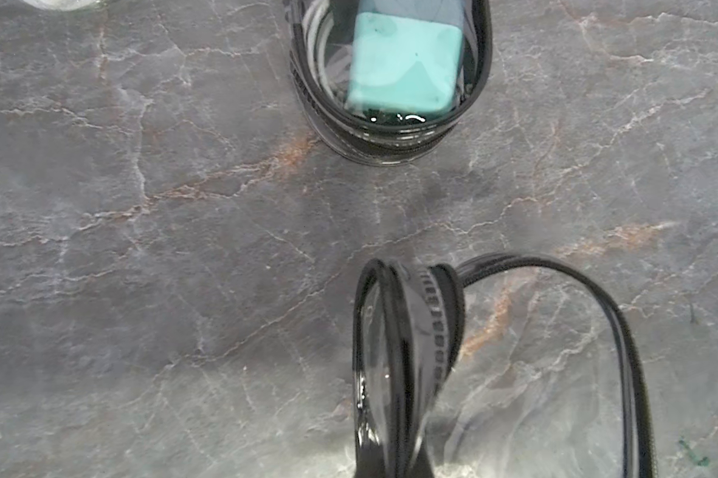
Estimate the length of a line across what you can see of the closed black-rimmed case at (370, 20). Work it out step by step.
True size ≈ 7.7 cm
Edges: (288, 26), (490, 12)
Size in the image = √((490 - 288)² + (26 - 12)²) = 202 px
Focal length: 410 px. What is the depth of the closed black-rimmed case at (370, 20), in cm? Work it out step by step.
Depth = focal length × true size / size in the image = 410 × 7.7 / 202 = 15.6 cm
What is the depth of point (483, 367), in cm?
18.1
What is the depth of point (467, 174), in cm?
19.0
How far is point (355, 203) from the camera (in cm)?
18.1
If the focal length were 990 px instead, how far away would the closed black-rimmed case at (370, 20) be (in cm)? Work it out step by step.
Depth = focal length × true size / size in the image = 990 × 7.7 / 202 = 37.7 cm
